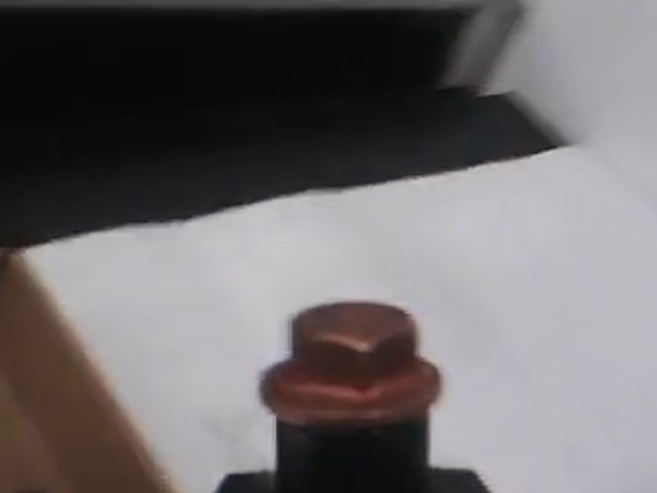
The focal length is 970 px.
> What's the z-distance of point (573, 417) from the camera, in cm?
Approx. 34.3 centimetres
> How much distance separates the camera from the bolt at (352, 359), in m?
Approx. 0.096 metres
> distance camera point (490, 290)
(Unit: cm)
Approx. 36.8 centimetres
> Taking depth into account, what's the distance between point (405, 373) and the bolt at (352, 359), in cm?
Approx. 0.7 centimetres
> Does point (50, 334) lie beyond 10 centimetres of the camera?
Yes
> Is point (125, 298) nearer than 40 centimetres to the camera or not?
Yes
